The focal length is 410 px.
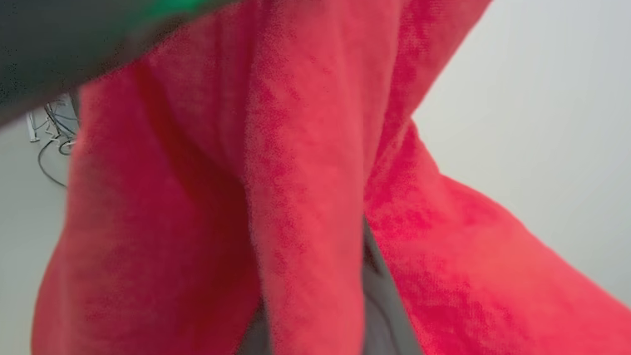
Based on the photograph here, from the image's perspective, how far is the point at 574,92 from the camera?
1.709 feet

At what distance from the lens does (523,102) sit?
560 mm

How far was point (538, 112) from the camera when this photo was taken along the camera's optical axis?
55.4 cm

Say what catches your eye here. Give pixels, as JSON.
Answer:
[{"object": "red garment", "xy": [304, 228]}]

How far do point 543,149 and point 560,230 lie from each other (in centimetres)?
13.2

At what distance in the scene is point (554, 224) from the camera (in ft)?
1.960

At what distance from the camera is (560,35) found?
507 millimetres

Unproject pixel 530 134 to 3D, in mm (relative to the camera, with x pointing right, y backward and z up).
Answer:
(307, -569, 62)

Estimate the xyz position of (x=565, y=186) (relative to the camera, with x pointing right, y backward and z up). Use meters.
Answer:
(0.361, -0.569, -0.013)

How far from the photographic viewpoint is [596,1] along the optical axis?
0.473m

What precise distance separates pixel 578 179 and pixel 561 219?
67 millimetres

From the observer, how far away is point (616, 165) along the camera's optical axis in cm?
52.4

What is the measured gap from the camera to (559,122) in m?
0.543

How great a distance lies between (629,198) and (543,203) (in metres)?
0.109
